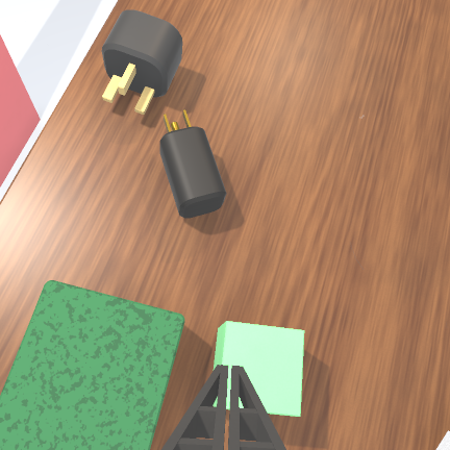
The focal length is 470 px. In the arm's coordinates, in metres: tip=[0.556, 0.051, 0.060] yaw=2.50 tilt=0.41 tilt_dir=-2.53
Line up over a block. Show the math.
Block: at (265, 363)
Going straight down, the gripper lands at: (196, 375)
Offset right in the image ≈ 0.032 m
Offset up in the image ≈ 0.008 m
Image right, in the arm's axes = (cos(yaw), sin(yaw)) = (cos(2.50), sin(2.50)) = (-0.801, 0.598)
Image up, in the arm's axes = (-sin(yaw), cos(yaw)) = (-0.598, -0.801)
Move = offset right × image right + offset up × image up = 0.032 × (-0.801, 0.598) + 0.008 × (-0.598, -0.801) = (-0.030, 0.013) m
New position = tip + move = (0.556, 0.051) + (-0.030, 0.013) = (0.526, 0.064) m
Distance to move = √((-0.030)² + 0.013²) = 0.033 m
Lined up before the move (within 0.02 m)? 0.033 ≥ 0.02, so no
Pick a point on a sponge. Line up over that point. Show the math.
Sponge: at (86, 374)
Going straight down, the gripper lands at: (196, 375)
Offset right in the image ≈ -0.055 m
Offset up in the image ≈ -0.002 m
Image right, in the arm's axes = (cos(yaw), sin(yaw)) = (cos(2.50), sin(2.50)) = (-0.801, 0.598)
Image up, in the arm's axes = (-sin(yaw), cos(yaw)) = (-0.598, -0.801)
Move = offset right × image right + offset up × image up = -0.055 × (-0.801, 0.598) + (-0.002) × (-0.598, -0.801) = (0.045, -0.031) m
New position = tip + move = (0.556, 0.051) + (0.045, -0.031) = (0.601, 0.020) m
Distance to move = √(0.045² + (-0.031)²) = 0.055 m
Lined up before the move (within 0.02 m)? 0.055 ≥ 0.02, so no
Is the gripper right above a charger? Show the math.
Charger: at (191, 170)
Going straight down, the gripper lands at: (196, 375)
Offset right in the image ≈ -0.013 m
Offset up in the image ≈ 0.111 m
Image right, in the arm's axes = (cos(yaw), sin(yaw)) = (cos(2.50), sin(2.50)) = (-0.801, 0.598)
Image up, in the arm's axes = (-sin(yaw), cos(yaw)) = (-0.598, -0.801)
Move = offset right × image right + offset up × image up = -0.013 × (-0.801, 0.598) + 0.111 × (-0.598, -0.801) = (-0.056, -0.097) m
New position = tip + move = (0.556, 0.051) + (-0.056, -0.097) = (0.500, -0.046) m
Distance to move = √((-0.056)² + (-0.097)²) = 0.112 m
Lined up (within 0.02 m)? 0.112 ≥ 0.02, so no
